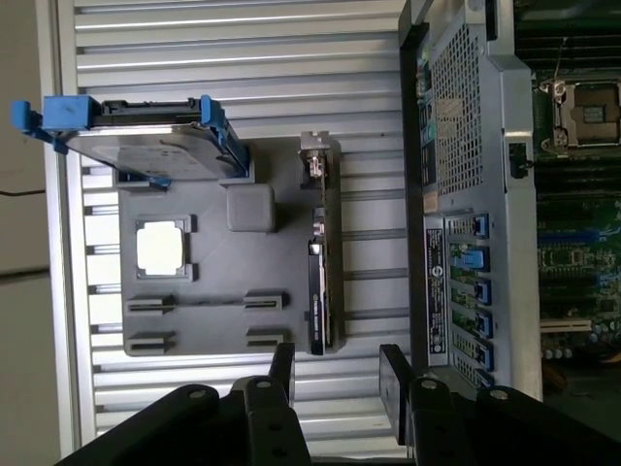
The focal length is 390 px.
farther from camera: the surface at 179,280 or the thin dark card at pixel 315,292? The surface at 179,280.
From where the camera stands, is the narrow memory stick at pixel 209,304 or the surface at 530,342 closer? The surface at 530,342 is the nearer one.
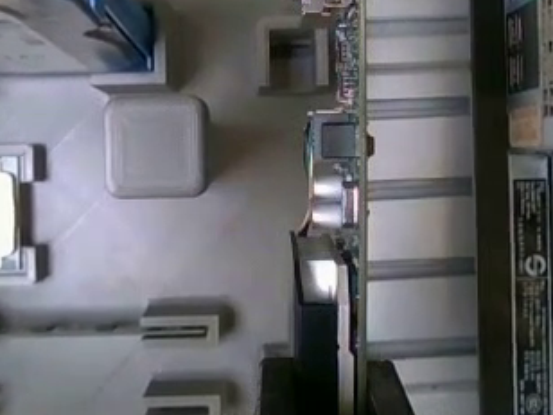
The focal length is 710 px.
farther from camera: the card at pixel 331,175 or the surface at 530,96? The surface at 530,96.
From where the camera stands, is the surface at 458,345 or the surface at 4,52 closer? The surface at 4,52 is the nearer one.
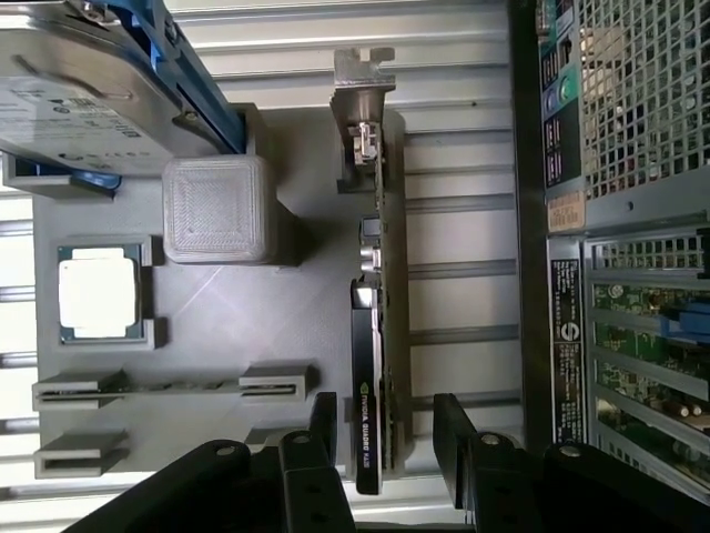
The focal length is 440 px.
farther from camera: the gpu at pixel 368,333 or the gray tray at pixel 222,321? The gray tray.
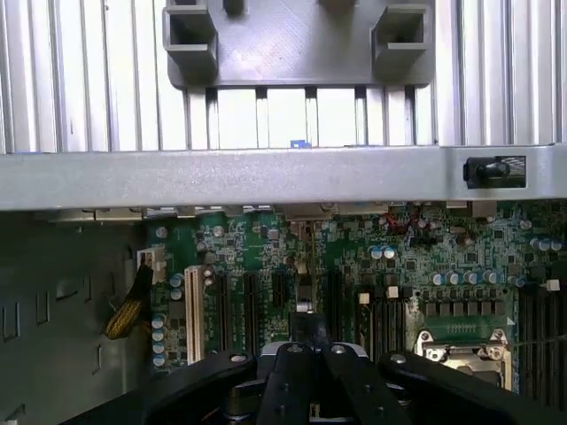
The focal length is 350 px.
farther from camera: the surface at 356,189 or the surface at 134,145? The surface at 134,145.
